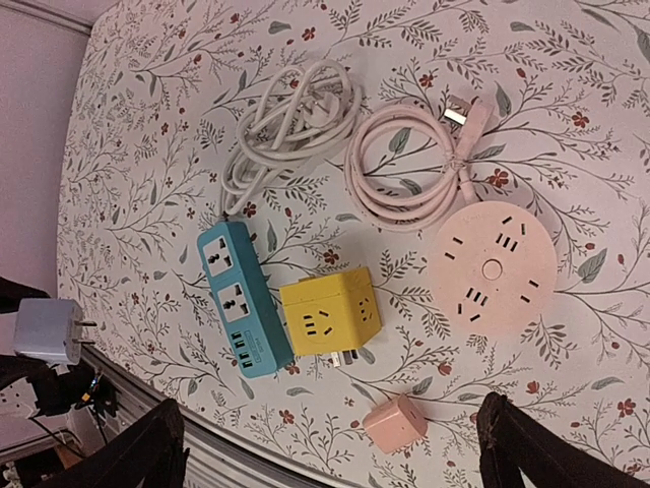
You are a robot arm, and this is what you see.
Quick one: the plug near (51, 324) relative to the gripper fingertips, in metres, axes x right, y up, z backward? (-0.176, 0.000, -0.075)
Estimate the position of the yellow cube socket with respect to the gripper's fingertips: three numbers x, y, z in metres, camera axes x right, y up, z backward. (0.002, 0.002, -0.162)
